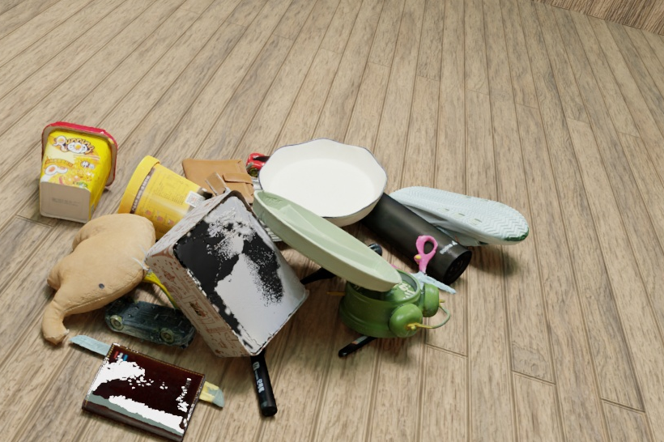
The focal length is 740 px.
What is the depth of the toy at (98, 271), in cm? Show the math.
Opposite edges: (42, 315), (154, 230)
Physical size across the view ≈ 18.4 cm
Size in pixels = √((154 - 42)² + (315 - 230)²) = 141 px
Depth = focal length × physical size / size in pixels = 740 × 18.4 / 141 = 96.6 cm
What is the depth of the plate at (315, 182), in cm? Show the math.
Opposite edges: (274, 151), (378, 199)
Physical size across the view ≈ 18.7 cm
Size in pixels = √((378 - 274)² + (199 - 151)²) = 115 px
Depth = focal length × physical size / size in pixels = 740 × 18.7 / 115 = 120.3 cm
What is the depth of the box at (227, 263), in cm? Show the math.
Opposite edges: (184, 216), (275, 337)
Physical size across the view ≈ 19.9 cm
Size in pixels = √((275 - 184)² + (337 - 216)²) = 151 px
Depth = focal length × physical size / size in pixels = 740 × 19.9 / 151 = 97.5 cm
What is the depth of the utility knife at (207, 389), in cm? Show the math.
Opposite edges: (76, 335), (225, 400)
Physical size across the view ≈ 19.8 cm
Size in pixels = √((225 - 76)² + (400 - 335)²) = 163 px
Depth = focal length × physical size / size in pixels = 740 × 19.8 / 163 = 89.9 cm
